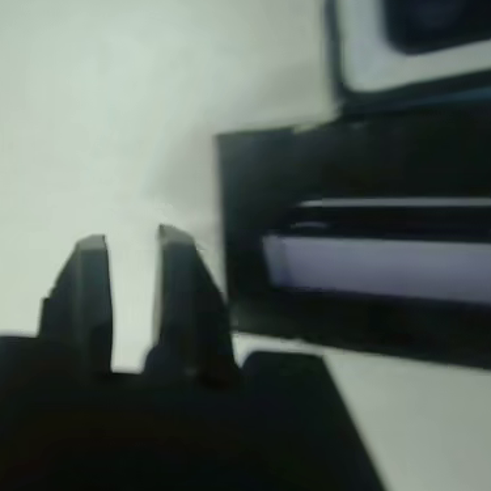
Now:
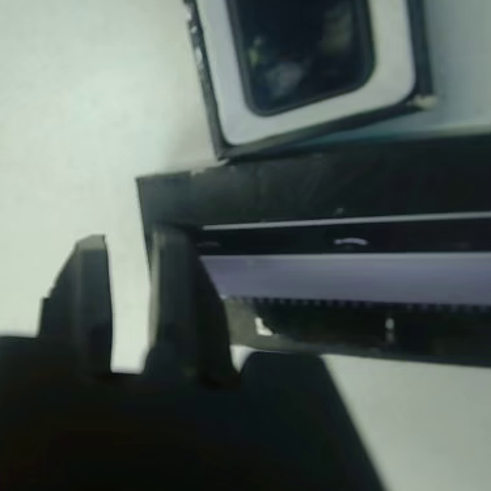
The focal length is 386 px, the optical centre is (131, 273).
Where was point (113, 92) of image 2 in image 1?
[185, 28]
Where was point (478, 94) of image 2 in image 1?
out of view
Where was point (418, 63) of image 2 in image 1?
out of view
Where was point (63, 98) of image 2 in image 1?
[121, 36]
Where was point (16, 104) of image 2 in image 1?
[62, 42]
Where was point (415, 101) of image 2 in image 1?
out of view
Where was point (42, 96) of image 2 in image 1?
[95, 32]
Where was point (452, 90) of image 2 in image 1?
out of view
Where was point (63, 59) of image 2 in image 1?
out of view
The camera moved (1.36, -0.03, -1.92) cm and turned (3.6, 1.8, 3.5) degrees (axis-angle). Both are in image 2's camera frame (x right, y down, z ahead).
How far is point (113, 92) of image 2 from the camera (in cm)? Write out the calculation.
Match in image 1: (185, 28)
Lens distortion: small
Without the rotation = (185, 28) rotated by (-3.6, -1.8, -3.5) degrees = (157, 59)
Parallax in x = 157 − 113 = 44 px
Pixels from centre = 157 − 131 = 26 px
Depth = (focal length × move right − pixels from centre × move ahead) ÷ parallax = (386 × 1.36 − 26 × (-1.92)) ÷ 44 = (524.96 − (-49.92)) ÷ 44 = 574.88 ÷ 44 = 13.1 cm
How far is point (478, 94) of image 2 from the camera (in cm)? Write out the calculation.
Match in image 1: out of view, so can't triangulate
Estimated depth ≈ 8.9 cm
